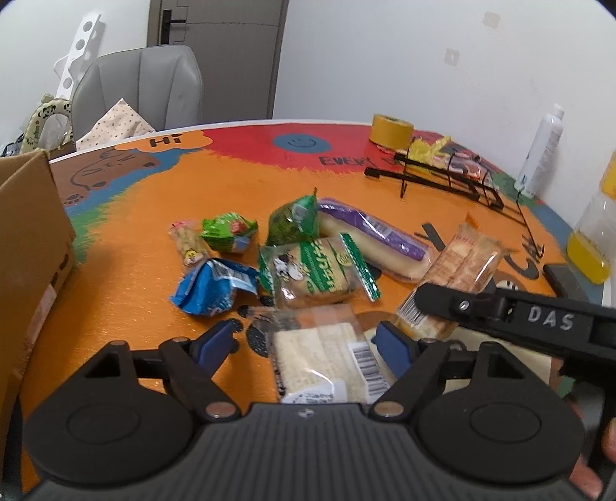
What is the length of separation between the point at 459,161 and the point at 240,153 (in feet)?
1.303

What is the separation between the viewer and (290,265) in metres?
0.194

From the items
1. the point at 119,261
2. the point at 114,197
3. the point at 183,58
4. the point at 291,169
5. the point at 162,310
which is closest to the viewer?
the point at 162,310

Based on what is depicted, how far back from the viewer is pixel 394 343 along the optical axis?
11.7cm

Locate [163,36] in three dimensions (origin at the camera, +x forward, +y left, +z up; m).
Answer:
(1.170, 0.841, 1.313)

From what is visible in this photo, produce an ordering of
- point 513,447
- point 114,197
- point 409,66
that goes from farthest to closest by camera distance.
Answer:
1. point 409,66
2. point 114,197
3. point 513,447

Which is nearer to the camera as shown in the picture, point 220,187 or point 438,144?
point 220,187

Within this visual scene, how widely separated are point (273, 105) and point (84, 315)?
80.05 inches

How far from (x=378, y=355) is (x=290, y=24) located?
1979 mm

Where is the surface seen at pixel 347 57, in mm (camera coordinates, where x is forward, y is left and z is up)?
(1065, -193, 908)

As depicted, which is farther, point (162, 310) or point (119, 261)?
point (119, 261)

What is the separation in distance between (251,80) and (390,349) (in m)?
2.008

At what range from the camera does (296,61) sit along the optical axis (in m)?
1.435

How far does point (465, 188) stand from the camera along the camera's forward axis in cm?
41.6

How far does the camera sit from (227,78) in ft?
5.153

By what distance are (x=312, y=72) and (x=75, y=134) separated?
3.984 feet

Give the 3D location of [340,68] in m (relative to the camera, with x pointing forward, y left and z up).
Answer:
(1.132, -0.166, 0.886)

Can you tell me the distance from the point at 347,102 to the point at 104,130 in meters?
1.006

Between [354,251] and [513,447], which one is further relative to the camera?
[354,251]

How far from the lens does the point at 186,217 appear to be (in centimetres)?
25.4

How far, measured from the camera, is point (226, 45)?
139.9cm

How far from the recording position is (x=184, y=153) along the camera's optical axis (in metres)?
0.361

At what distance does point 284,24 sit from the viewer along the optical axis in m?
1.429
